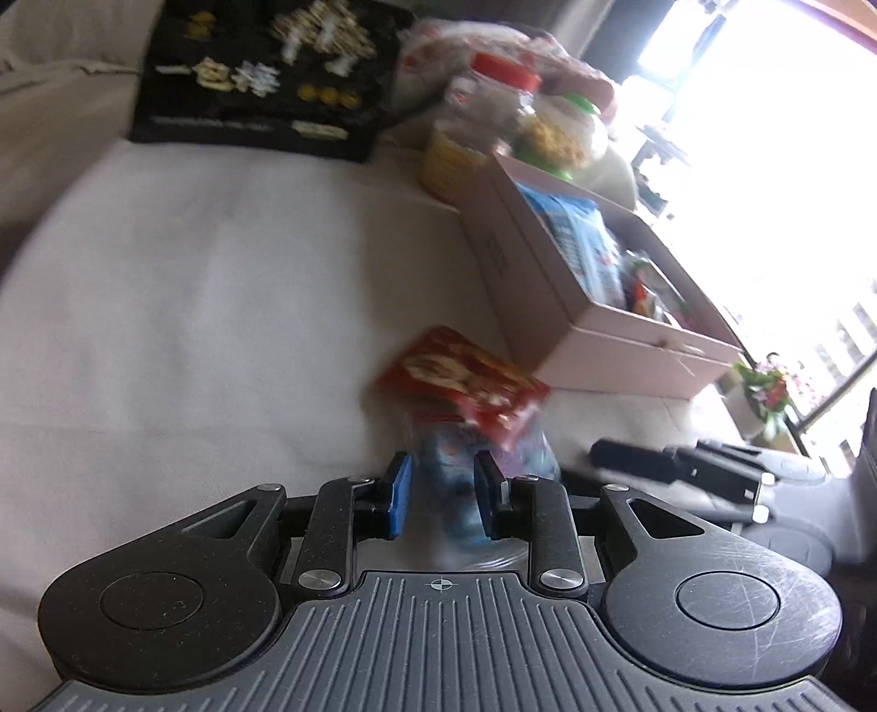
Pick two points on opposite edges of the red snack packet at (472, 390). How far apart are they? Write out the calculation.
Physical size: about 7.1 cm
Edge pixels: (405, 351), (527, 423)
Size in the image = sqrt((527 - 405)^2 + (423 - 351)^2) = 142 px
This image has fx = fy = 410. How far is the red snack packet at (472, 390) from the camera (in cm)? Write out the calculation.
Depth = focal length * physical size / size in the image = 410 * 7.1 / 142 = 20.5 cm
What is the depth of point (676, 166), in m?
1.910
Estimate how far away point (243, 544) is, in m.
0.066
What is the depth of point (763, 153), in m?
1.637
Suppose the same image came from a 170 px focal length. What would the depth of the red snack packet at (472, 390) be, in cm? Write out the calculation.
Depth = focal length * physical size / size in the image = 170 * 7.1 / 142 = 8.5 cm
